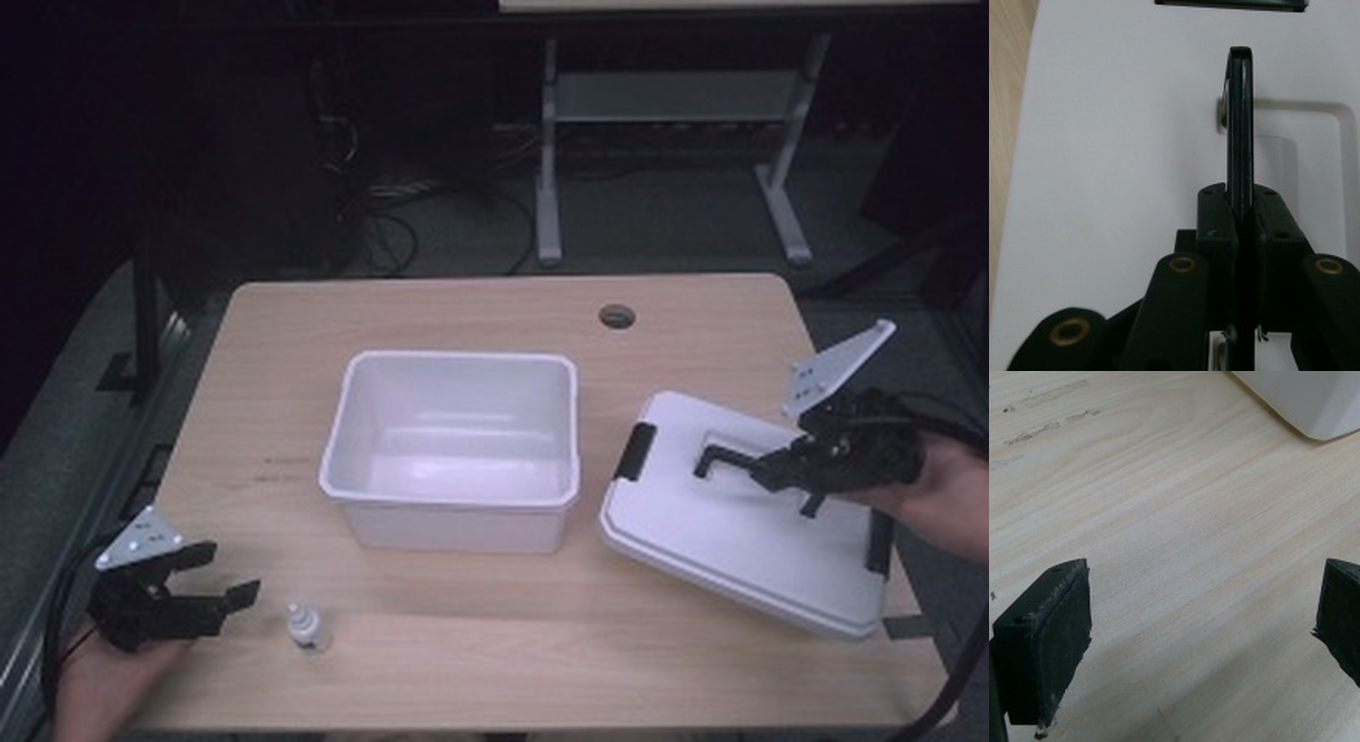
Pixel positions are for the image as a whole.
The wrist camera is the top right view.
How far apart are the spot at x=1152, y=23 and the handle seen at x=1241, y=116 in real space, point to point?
3.0 inches
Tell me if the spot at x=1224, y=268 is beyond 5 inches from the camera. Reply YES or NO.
NO
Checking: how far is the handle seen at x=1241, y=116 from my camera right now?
3.4 inches
